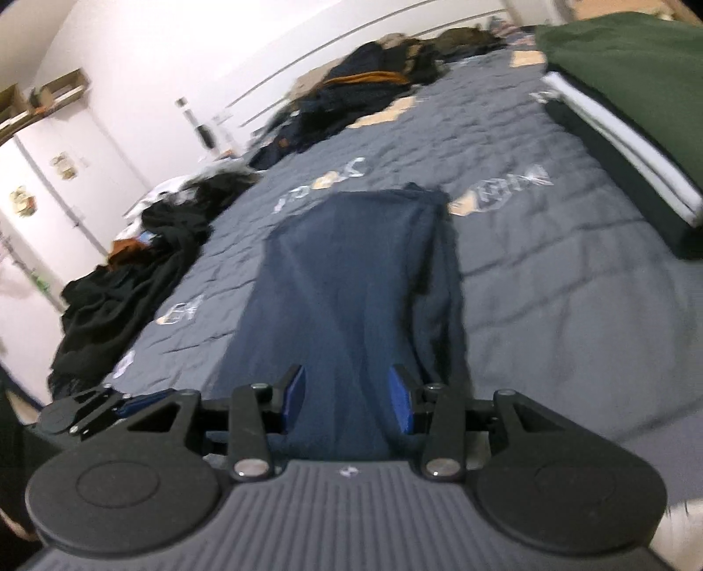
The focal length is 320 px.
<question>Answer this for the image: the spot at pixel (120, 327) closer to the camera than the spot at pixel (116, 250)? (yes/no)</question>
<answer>Yes.</answer>
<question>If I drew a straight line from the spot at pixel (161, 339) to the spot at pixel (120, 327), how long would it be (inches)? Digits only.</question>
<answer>7.0</answer>
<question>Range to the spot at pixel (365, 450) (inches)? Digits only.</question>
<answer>7.7</answer>
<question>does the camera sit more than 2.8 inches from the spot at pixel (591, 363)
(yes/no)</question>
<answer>Yes.</answer>
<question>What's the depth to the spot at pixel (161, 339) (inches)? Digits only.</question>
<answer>20.6</answer>
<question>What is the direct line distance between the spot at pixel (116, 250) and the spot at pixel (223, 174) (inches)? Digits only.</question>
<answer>15.6</answer>
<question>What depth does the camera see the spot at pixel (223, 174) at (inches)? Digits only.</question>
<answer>35.4</answer>
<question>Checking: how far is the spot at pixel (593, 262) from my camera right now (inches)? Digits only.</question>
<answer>7.8</answer>
